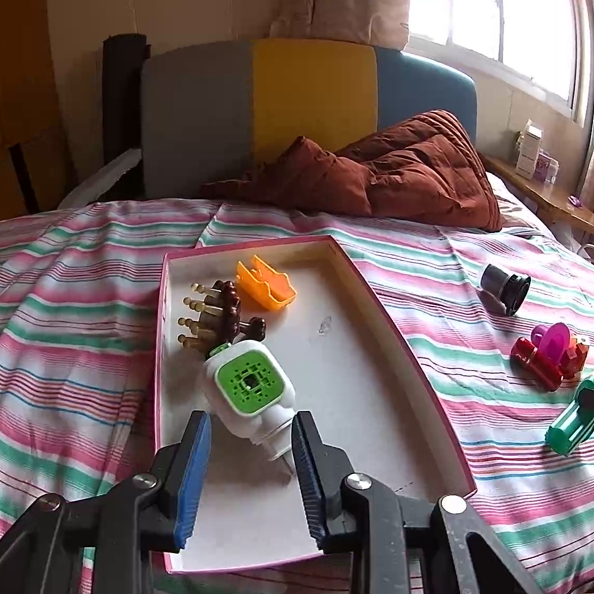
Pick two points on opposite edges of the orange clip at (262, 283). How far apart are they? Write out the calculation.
Actual size ~ 3.6 cm
Edge pixels: (249, 297), (276, 270)
Size in pixels = sqrt((276 - 249)**2 + (297 - 270)**2) = 38 px
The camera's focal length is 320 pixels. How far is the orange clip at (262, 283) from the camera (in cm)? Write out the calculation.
Depth = focal length * actual size / size in pixels = 320 * 3.6 / 38 = 30.3 cm
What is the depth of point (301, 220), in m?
0.44
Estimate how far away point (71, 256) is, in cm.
40.2
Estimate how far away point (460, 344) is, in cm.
27.3
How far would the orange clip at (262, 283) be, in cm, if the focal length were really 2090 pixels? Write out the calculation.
Depth = focal length * actual size / size in pixels = 2090 * 3.6 / 38 = 198.0 cm
